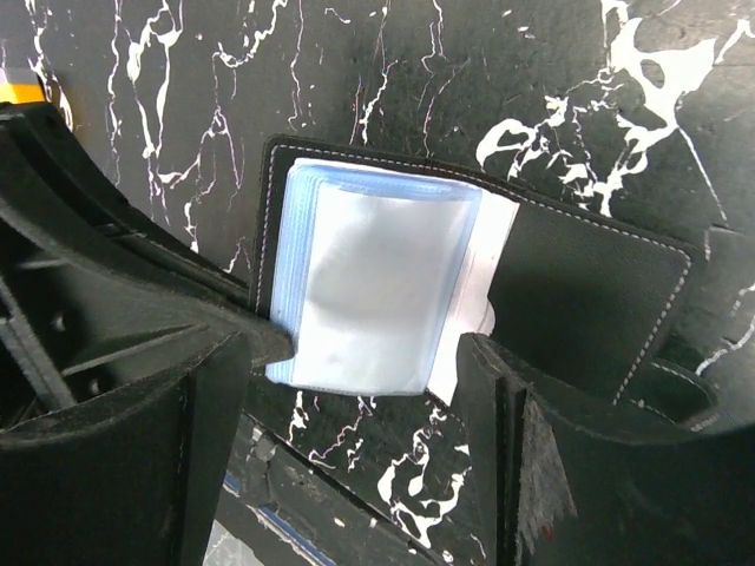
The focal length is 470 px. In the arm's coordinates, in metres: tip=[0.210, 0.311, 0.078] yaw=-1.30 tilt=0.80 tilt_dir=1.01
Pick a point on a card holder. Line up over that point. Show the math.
Card holder: at (585, 289)
Where the gripper would land: (412, 304)
Offset right in the picture ~ 0.059 m
Offset up in the picture ~ 0.014 m
Picture right, in the arm's axes = (cos(yaw), sin(yaw)) = (cos(-1.30), sin(-1.30)) = (0.267, -0.964)
Picture up, in the arm's axes = (-sin(yaw), cos(yaw)) = (0.964, 0.267)
Move = offset right * picture right + offset up * picture up = 0.059 * (0.267, -0.964) + 0.014 * (0.964, 0.267) = (0.029, -0.053) m
Goal = tip + move = (0.210, 0.311) + (0.029, -0.053) = (0.239, 0.258) m
Distance to move = sqrt(0.029**2 + (-0.053)**2) = 0.060 m
Already lined up (within 0.02 m)? 0.060 >= 0.02, so no
